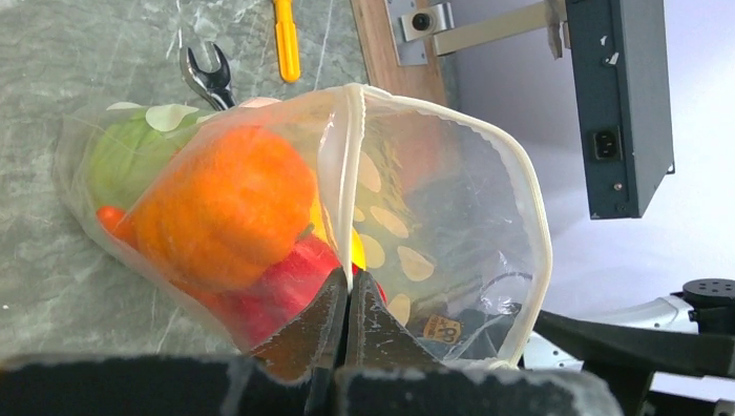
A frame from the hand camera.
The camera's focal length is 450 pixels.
[INFO] the point at column 300, row 335 range from camera: 8.8 centimeters
[INFO] camera proximity the point at column 418, row 45 vs the point at column 109, row 80: the point at column 109, row 80
[INFO] camera-to-point at column 83, row 16 distance: 29.8 centimeters
[INFO] closer to camera (the point at column 43, row 122 vs the point at column 338, row 6): the point at column 43, row 122
[INFO] the point at column 261, row 211 z distance from camera: 18.1 centimeters
[INFO] real distance the point at column 418, row 45 to the point at column 83, row 16: 48.0 centimeters
